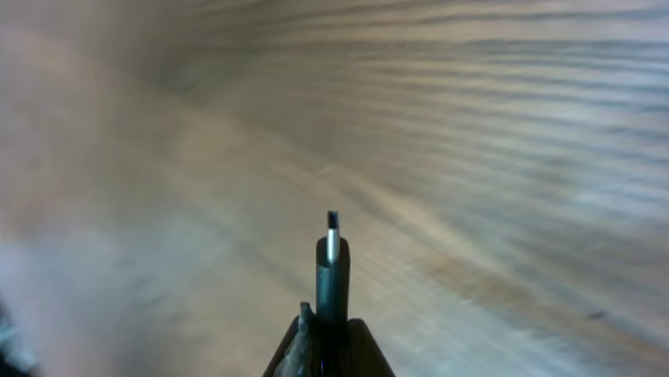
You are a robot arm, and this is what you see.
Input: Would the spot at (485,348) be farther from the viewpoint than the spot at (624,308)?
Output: yes
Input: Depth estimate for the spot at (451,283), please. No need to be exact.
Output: 0.20 m
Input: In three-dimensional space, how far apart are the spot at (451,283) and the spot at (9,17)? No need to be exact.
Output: 0.70 m
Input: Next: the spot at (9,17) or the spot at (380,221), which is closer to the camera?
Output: the spot at (380,221)
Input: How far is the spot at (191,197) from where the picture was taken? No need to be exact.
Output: 0.33 m
